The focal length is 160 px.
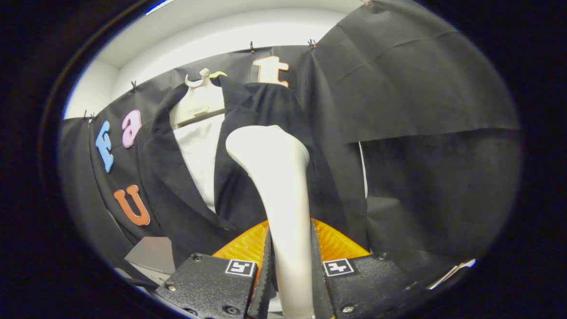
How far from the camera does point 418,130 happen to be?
356mm

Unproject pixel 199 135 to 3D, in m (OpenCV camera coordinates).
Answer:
(-0.162, -0.052, 0.265)

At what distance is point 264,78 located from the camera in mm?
733

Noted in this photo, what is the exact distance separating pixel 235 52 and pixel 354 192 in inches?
47.53

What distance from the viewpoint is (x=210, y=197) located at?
0.259 m

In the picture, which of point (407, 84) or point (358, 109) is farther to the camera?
point (358, 109)

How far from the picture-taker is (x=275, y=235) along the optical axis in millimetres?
108

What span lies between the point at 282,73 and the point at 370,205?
1068 mm

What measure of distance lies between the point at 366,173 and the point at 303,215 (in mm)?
863

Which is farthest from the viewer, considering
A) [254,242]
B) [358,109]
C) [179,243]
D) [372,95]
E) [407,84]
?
[358,109]

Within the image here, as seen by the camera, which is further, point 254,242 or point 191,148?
point 191,148

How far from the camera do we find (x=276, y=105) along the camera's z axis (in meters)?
0.287

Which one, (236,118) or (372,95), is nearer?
(236,118)

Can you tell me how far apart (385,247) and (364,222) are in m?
0.281

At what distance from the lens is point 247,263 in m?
0.065

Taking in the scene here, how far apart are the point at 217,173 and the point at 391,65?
0.636 metres

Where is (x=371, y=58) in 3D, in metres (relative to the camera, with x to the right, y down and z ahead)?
(0.340, -0.461, 0.408)

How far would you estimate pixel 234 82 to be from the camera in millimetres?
283

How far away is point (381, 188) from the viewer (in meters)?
0.728

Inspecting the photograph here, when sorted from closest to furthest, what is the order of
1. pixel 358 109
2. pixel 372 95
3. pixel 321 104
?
pixel 372 95
pixel 358 109
pixel 321 104

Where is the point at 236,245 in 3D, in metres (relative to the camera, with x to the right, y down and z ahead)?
(-0.034, 0.069, 0.091)

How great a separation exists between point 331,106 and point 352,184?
53.7 centimetres

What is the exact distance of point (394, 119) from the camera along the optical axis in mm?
451
